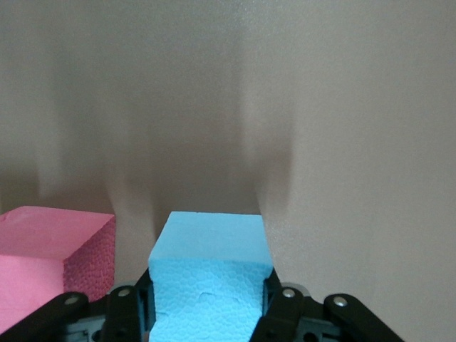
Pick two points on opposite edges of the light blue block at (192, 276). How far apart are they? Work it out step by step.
Physical span ≈ 5.2 cm
Endpoints: (151, 276), (268, 276)
Span in pixels = 268 - 151 = 117 px
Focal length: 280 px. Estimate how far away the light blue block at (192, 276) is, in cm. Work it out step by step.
Depth = focal length * physical span / span in pixels = 280 * 5.2 / 117 = 12.4 cm
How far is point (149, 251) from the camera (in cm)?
18.5
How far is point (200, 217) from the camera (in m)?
0.16
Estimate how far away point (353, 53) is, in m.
0.16
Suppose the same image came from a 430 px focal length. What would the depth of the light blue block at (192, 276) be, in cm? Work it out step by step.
Depth = focal length * physical span / span in pixels = 430 * 5.2 / 117 = 19.1 cm
